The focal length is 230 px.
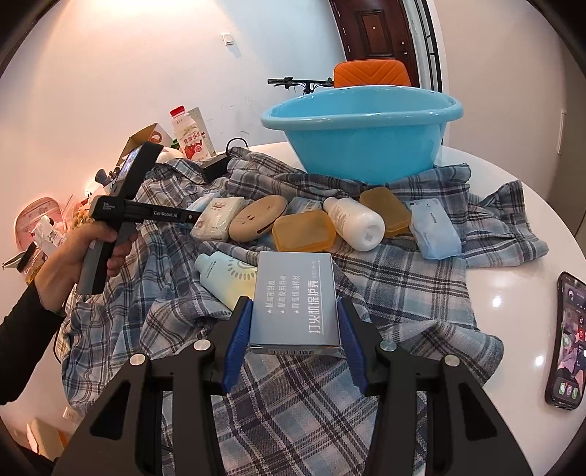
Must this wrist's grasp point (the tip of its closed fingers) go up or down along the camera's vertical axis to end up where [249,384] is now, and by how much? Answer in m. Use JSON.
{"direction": "down", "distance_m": 0.074}

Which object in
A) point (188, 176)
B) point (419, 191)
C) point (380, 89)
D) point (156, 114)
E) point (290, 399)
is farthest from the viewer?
point (156, 114)

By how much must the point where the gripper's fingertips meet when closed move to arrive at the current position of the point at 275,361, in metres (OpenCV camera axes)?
(-0.014, 0.056, 0.033)

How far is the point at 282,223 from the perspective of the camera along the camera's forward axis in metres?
0.222

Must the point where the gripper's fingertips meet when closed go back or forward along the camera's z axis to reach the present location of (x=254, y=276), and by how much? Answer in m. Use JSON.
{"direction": "forward", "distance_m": 0.078}

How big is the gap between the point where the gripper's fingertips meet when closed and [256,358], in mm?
76

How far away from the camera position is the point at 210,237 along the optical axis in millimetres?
272

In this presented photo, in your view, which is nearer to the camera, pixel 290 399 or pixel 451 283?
pixel 290 399

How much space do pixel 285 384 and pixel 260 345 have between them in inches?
2.92

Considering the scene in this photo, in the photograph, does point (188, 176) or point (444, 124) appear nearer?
point (444, 124)

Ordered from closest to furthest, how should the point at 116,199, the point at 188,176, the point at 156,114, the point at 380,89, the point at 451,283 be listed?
the point at 451,283 < the point at 116,199 < the point at 380,89 < the point at 188,176 < the point at 156,114

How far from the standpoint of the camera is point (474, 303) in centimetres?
14.4

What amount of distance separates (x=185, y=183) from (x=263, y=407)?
437 millimetres

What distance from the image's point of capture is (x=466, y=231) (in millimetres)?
192

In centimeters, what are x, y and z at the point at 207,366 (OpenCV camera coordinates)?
(-3.0, 4.3, 6.7)

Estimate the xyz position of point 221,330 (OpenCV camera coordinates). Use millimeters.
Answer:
(-29, 35, 85)

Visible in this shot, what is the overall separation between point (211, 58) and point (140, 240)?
1.229 metres

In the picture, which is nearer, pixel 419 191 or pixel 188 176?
pixel 419 191

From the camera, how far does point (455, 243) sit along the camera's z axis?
0.552 feet

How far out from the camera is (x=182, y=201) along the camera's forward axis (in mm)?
375

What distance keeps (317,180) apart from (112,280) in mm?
352

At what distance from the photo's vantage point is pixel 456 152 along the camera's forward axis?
0.323 m

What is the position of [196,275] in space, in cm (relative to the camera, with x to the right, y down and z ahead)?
(-11.3, 3.7, 24.7)

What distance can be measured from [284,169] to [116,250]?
0.267 metres

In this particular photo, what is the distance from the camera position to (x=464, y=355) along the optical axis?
10.2 cm

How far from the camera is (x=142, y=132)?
0.522 m
